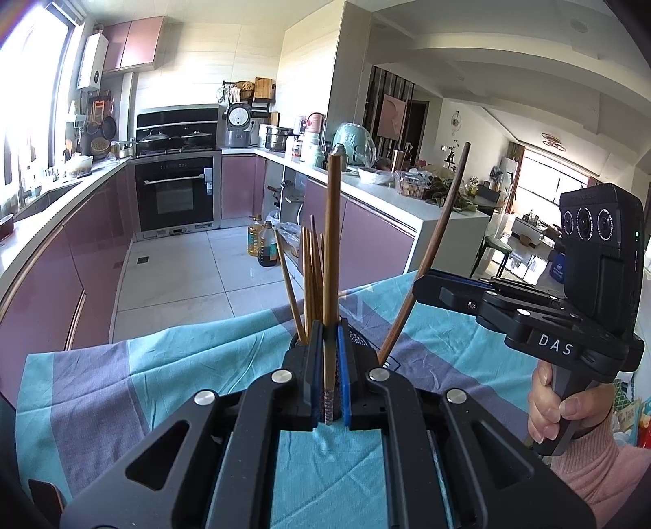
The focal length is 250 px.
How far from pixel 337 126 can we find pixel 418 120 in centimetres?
288.4

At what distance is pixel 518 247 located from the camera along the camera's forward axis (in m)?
3.496

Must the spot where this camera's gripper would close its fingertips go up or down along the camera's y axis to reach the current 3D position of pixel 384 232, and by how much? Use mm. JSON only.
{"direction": "up", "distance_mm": 149}

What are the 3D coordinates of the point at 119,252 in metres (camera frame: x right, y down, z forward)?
(-1.632, -0.082, 1.460)

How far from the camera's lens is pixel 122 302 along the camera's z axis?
1.231m

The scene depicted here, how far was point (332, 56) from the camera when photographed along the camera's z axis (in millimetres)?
1418

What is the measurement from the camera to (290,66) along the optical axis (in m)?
1.963

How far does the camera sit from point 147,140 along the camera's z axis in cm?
164.5

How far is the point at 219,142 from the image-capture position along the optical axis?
207.7 centimetres

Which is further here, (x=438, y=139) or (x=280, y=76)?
(x=438, y=139)

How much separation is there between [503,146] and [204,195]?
649.8 cm

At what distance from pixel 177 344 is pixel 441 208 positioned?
1025 millimetres

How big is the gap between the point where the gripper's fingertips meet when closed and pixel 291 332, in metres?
0.265

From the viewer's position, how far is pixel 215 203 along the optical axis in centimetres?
218.4

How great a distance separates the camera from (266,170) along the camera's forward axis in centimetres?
202.5

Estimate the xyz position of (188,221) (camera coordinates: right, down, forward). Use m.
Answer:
(-1.333, -0.394, 2.121)

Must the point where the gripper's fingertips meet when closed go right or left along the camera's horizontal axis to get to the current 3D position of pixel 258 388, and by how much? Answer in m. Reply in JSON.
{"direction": "left", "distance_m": 0.022}

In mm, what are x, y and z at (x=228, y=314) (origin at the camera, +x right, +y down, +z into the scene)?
(-590, 305, 1387)

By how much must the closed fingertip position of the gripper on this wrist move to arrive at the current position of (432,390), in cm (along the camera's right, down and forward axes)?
(15.5, 15.2, 18.1)

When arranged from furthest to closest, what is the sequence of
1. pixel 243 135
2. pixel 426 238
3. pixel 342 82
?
pixel 243 135, pixel 342 82, pixel 426 238

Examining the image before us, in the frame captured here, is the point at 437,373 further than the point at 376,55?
No

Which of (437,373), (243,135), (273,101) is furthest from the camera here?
(273,101)

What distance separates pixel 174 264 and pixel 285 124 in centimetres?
167.2

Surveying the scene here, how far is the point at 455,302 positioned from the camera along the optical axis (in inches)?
5.09

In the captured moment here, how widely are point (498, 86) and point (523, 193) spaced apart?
2.944m

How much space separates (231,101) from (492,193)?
9.901ft
